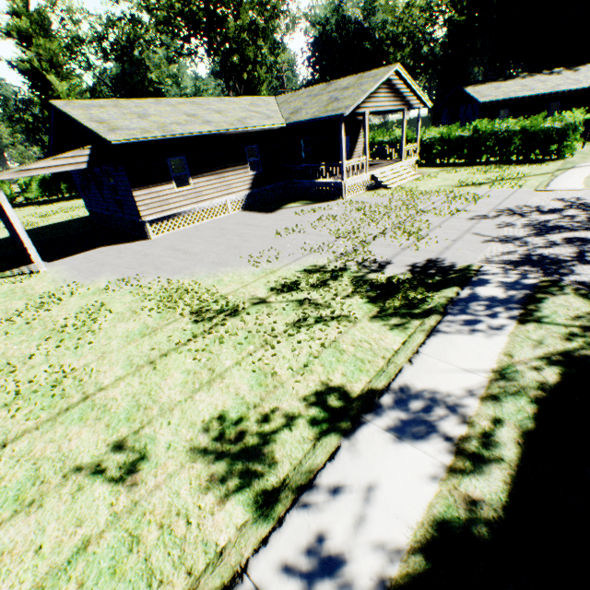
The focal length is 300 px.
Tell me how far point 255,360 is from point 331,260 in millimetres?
5102

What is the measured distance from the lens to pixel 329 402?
15.4 feet

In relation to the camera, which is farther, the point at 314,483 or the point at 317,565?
the point at 314,483

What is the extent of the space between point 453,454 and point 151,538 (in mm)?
3665

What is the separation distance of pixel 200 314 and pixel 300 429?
4.36 meters

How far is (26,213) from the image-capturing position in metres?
31.2

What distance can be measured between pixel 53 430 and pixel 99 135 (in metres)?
12.3

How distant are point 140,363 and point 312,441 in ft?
13.3

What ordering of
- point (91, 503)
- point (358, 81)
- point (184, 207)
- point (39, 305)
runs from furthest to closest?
point (358, 81) → point (184, 207) → point (39, 305) → point (91, 503)

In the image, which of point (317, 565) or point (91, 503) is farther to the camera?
point (91, 503)

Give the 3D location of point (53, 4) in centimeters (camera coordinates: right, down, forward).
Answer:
(-3438, -4132, 4191)

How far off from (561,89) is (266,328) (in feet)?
136

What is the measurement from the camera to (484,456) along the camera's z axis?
11.7 feet

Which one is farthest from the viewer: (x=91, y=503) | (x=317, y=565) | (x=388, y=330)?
(x=388, y=330)

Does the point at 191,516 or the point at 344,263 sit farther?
the point at 344,263

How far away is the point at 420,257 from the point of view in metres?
9.14

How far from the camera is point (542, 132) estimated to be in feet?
68.2

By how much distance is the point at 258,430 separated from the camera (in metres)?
4.39

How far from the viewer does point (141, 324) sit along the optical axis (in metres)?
7.58

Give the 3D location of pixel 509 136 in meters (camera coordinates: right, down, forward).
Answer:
(16.00, -11.80, 22.02)

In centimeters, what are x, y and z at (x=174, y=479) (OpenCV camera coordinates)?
(-159, 244, 389)

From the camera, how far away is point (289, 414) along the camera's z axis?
4586 millimetres

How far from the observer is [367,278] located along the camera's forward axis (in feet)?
27.3
